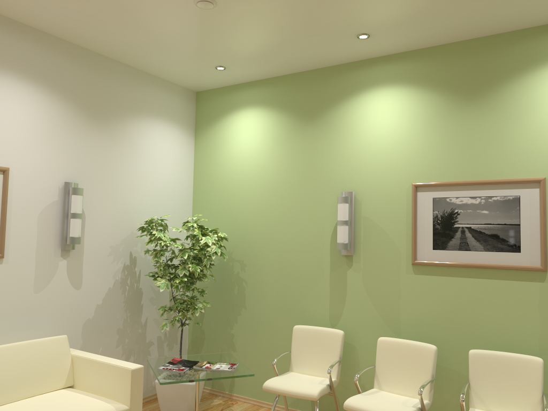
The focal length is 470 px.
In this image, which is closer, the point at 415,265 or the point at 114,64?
the point at 415,265

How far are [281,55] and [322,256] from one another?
190cm

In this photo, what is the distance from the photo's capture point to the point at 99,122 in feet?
14.4

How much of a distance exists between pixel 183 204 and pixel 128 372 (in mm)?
2293

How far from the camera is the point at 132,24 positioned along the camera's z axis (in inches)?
149

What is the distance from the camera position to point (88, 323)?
14.0 feet

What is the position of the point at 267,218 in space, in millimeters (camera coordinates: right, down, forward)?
(-63, 129, 4857)

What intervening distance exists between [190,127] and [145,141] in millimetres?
713

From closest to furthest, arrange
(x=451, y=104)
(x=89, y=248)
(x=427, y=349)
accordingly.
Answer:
(x=427, y=349), (x=451, y=104), (x=89, y=248)

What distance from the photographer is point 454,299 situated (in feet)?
12.6

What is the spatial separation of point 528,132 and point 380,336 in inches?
80.5

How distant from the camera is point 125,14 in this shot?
3.60 metres

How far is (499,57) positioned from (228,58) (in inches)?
91.6

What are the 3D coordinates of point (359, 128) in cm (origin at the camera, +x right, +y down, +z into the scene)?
(79, -71, 438)

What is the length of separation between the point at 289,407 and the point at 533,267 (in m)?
2.55

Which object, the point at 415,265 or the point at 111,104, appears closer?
the point at 415,265

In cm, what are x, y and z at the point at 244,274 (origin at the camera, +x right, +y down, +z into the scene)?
(-31, 72, 497)

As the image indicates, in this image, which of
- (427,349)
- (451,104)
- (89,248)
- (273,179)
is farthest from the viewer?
(273,179)

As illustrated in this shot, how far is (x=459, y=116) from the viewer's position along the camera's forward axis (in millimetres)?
3906

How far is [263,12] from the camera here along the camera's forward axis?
3515 millimetres

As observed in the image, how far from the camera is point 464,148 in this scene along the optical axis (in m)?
3.87

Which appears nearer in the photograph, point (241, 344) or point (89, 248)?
point (89, 248)

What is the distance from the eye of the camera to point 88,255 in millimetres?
4265
